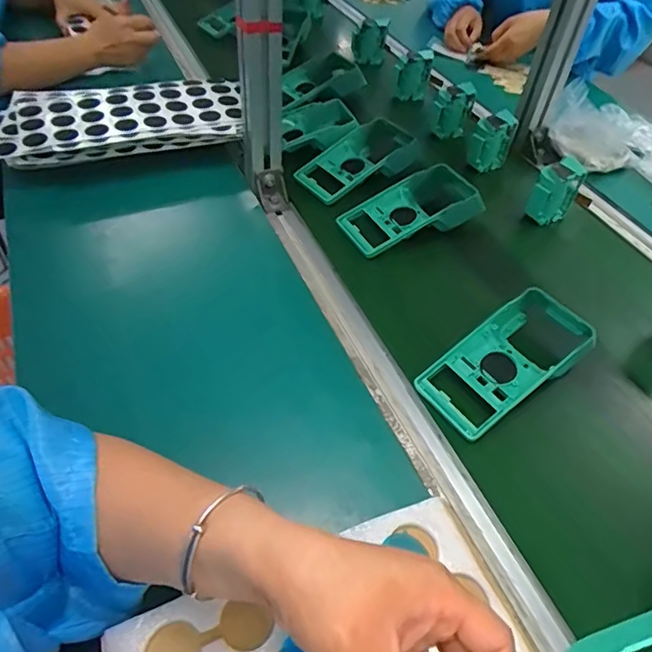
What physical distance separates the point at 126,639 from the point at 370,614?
0.186m

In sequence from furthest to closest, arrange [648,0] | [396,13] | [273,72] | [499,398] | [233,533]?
[396,13], [648,0], [273,72], [499,398], [233,533]

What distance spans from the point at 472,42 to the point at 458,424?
3.420ft

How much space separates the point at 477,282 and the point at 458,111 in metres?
0.308

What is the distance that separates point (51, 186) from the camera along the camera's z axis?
0.745 metres

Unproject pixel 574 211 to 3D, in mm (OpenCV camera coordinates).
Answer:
(386, -178, 805)

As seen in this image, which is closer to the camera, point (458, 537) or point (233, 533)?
point (233, 533)

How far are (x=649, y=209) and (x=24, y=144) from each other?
2.945 ft

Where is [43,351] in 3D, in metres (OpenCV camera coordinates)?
(-0.523, 0.047, 0.958)

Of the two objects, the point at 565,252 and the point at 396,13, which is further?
the point at 396,13

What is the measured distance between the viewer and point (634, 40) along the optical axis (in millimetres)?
1113

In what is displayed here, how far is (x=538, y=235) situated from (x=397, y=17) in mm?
979

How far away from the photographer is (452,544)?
0.373 m

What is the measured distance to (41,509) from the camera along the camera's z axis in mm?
303

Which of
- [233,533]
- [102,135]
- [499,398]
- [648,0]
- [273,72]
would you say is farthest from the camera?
[648,0]

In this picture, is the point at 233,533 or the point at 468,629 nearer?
the point at 468,629

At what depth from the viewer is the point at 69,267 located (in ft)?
2.575

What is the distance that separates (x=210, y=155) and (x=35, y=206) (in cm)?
25.1

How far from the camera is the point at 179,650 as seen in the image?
320 millimetres

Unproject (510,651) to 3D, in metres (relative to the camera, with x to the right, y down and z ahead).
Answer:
(0.082, 0.144, 0.230)

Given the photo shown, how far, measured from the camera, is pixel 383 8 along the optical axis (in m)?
1.500

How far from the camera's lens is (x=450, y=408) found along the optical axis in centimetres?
49.1

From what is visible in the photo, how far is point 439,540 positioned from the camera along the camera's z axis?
1.228 feet
